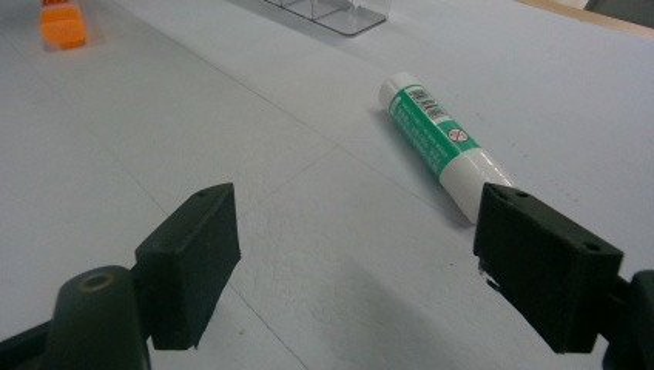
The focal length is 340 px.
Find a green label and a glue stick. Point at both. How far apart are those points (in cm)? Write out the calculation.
Green label: at (434, 133), depth ≈ 16.8 cm
Glue stick: at (461, 164), depth ≈ 15.4 cm
Offset across the image ≈ 1.8 cm
Depth offset = 16.8 - 15.4 = 1.4 cm
Straight-line distance = sqrt(offset across the image^2 + depth offset^2) = sqrt(1.8^2 + 1.4^2) = 2.3 cm
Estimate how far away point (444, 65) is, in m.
0.254
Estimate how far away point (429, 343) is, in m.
0.124
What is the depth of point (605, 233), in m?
0.159
